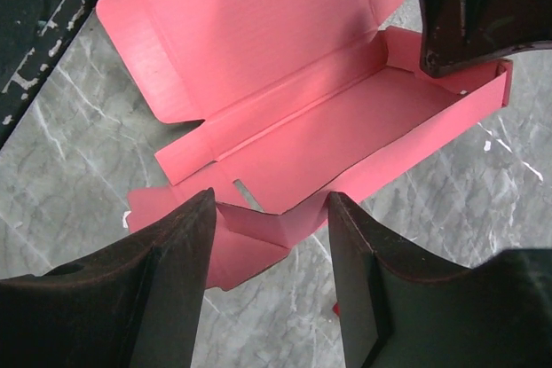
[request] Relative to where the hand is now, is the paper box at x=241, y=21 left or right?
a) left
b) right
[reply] a)
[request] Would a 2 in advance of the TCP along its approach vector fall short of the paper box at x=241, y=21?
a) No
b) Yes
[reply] b)
